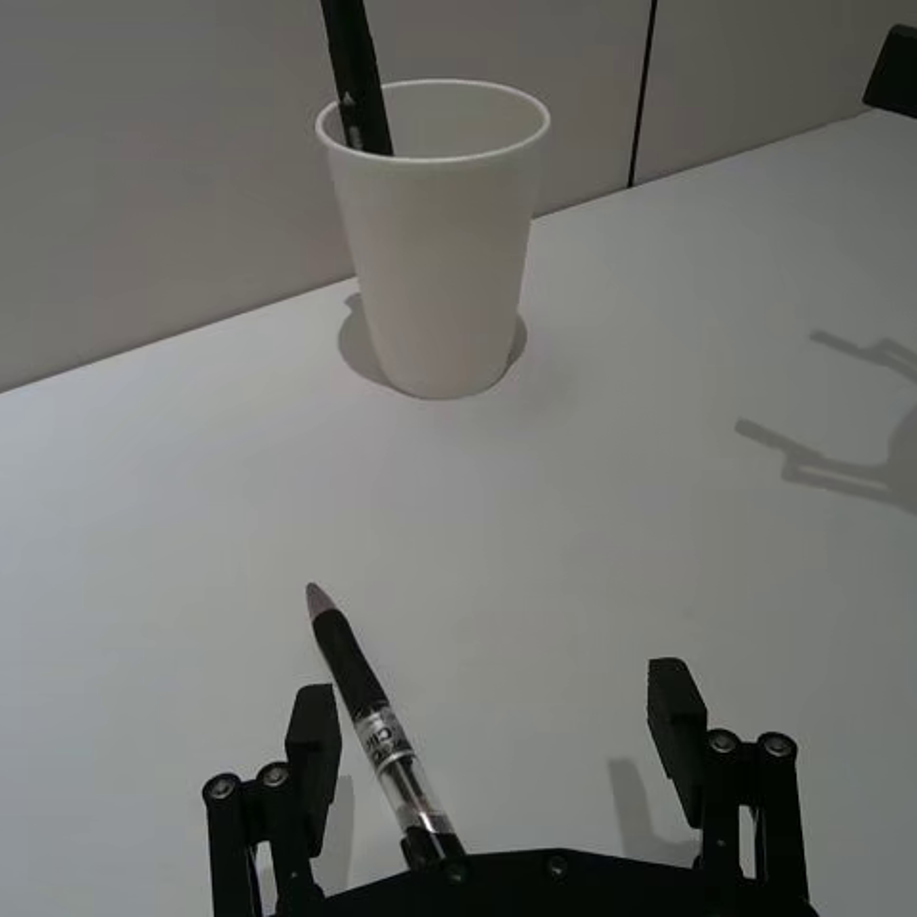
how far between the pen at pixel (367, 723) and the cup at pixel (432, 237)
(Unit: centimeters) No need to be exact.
17 centimeters.

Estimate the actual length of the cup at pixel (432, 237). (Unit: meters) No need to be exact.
0.13 meters.

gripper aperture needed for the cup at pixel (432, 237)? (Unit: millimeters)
74 millimeters.

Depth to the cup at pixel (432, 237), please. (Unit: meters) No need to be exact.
0.28 meters.

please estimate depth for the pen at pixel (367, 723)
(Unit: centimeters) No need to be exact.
22 centimeters.

